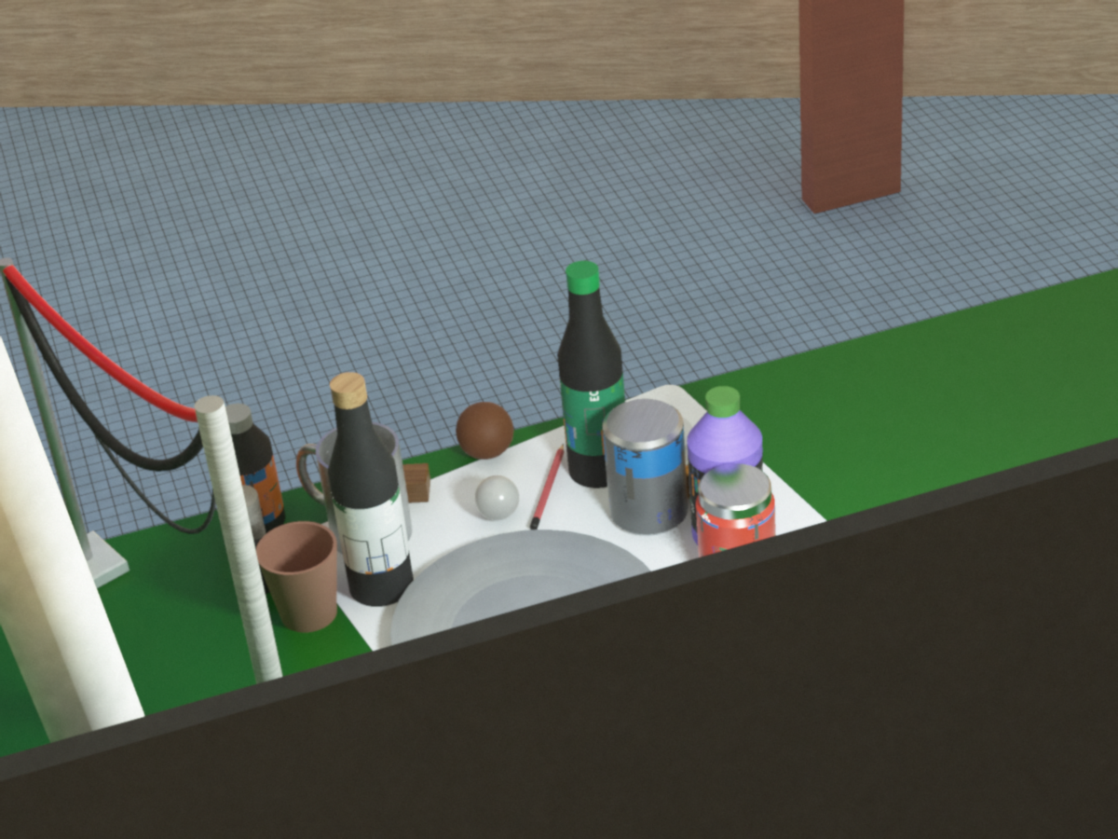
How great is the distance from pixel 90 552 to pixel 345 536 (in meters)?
0.268

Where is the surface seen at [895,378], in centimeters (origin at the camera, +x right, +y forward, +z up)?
(33.9, 220.2, 4.2)

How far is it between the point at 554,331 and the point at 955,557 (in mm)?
2479

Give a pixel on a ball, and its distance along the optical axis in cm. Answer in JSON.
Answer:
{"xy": [497, 498], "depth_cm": 204.5}

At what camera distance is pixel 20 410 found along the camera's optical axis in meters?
1.364

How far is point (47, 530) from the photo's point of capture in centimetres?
140.4

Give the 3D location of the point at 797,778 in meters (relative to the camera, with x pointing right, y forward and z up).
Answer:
(0.167, 1.536, -0.252)

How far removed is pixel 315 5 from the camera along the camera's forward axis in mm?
4514

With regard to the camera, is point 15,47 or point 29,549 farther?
point 15,47

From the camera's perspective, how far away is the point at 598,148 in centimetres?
441.3

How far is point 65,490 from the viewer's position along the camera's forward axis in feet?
6.557

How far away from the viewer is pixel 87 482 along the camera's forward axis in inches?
144.45

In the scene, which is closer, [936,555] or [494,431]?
[936,555]

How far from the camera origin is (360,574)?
1.969 meters

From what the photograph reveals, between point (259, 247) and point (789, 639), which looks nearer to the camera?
point (789, 639)

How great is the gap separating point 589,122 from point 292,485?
48.95 inches

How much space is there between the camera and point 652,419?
1997mm

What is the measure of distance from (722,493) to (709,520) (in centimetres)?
2.6
